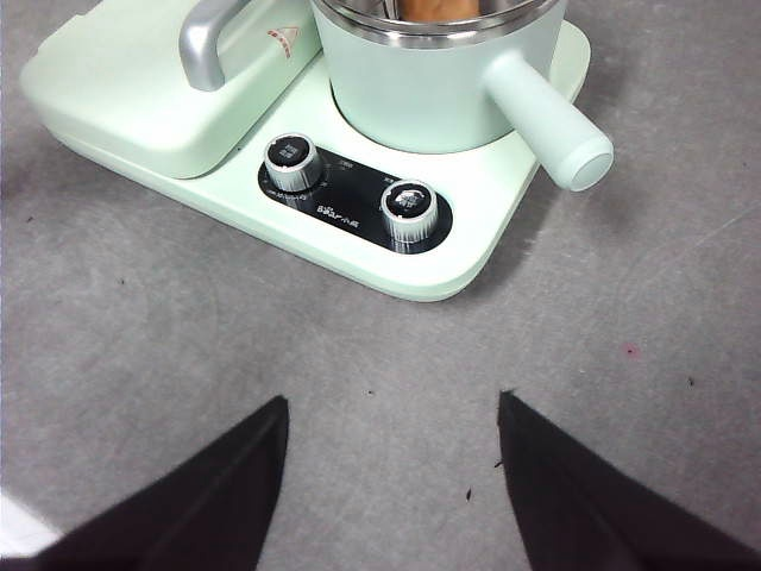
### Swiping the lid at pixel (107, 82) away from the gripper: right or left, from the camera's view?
left

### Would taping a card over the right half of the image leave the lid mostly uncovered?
yes

